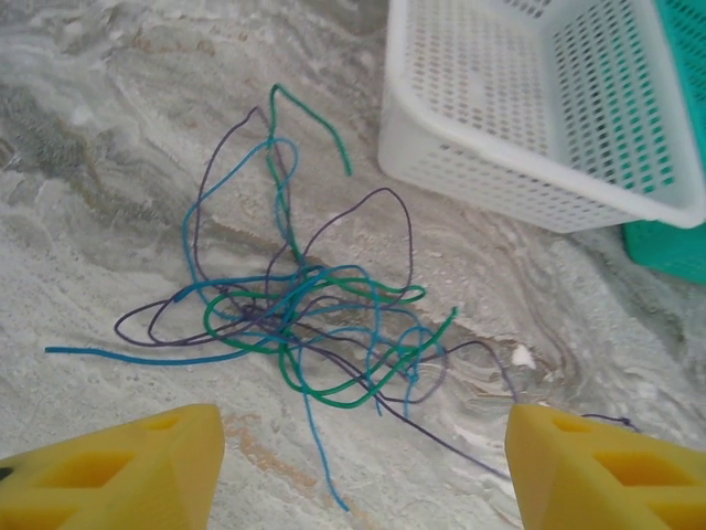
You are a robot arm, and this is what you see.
If you want to line up with the teal basket seen at (673, 251), is it a left or a right move? right
Looking at this photo, what's the depth of the teal basket seen at (673, 251)? 37.9 centimetres
does the tool need to go right to center on the white basket seen at (535, 110)
Answer yes or no. yes
Robot self-check: advance 78 centimetres in gripper direction; still short of the white basket seen at (535, 110)? Answer yes or no. no
In the tool frame, what's the up-or-down component of the offset to the white basket seen at (535, 110) from the tool axis? up 2.4 centimetres
